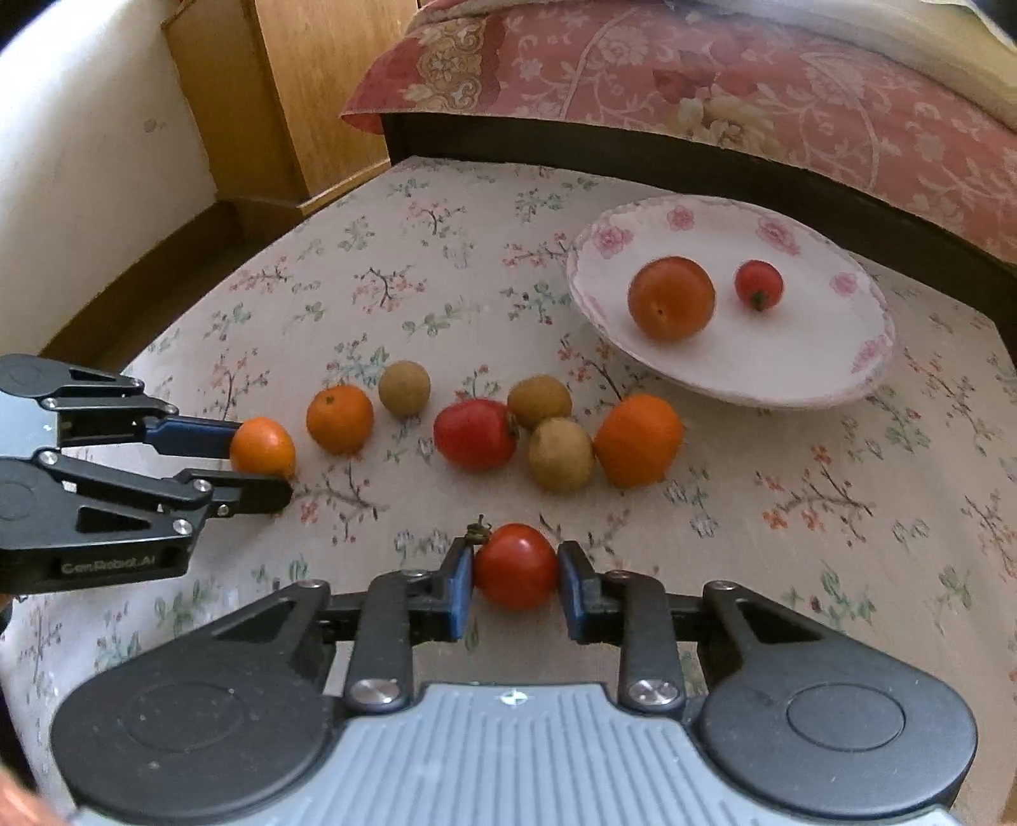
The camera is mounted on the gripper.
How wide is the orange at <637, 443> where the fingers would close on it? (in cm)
2.7

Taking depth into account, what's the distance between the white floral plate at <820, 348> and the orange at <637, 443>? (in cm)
12.0

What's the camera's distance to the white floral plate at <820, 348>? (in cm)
18.8

